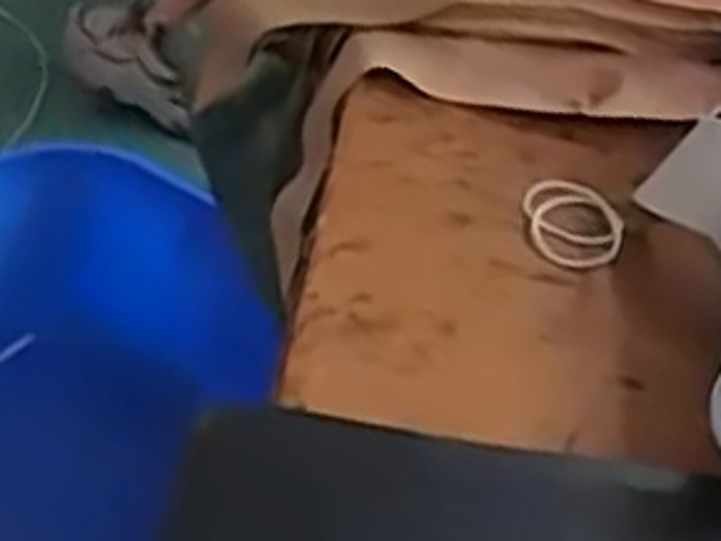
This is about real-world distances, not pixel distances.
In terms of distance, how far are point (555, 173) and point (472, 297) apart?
3.38 inches

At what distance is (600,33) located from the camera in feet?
2.180

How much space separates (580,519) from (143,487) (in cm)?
92.5

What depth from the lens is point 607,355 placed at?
541 millimetres

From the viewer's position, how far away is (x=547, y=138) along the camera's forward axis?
63.3 centimetres

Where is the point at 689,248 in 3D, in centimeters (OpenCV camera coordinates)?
(13.1, -0.9, 58.0)

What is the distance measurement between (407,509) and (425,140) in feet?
0.706

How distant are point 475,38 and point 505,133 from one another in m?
0.064

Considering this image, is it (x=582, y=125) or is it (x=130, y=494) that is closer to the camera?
(x=582, y=125)

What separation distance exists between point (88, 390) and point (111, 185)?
7.61 inches

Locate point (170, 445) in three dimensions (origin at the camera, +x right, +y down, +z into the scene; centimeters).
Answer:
(-17.2, 15.8, 134.7)

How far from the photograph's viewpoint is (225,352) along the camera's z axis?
135.4cm

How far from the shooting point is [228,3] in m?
0.729

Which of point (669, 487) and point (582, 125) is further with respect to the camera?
point (582, 125)

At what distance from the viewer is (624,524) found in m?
0.464

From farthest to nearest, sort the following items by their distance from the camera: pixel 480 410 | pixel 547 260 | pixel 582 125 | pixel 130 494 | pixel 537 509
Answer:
pixel 130 494, pixel 582 125, pixel 547 260, pixel 480 410, pixel 537 509

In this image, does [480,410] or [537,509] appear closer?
[537,509]

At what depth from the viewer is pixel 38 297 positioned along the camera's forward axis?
4.497 ft

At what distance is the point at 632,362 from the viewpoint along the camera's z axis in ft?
1.764

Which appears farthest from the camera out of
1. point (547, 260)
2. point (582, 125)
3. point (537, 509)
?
point (582, 125)

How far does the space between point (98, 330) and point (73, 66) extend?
44.6cm

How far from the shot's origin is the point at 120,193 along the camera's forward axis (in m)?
1.387

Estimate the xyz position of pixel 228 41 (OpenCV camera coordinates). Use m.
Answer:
(-0.067, -0.115, 0.734)
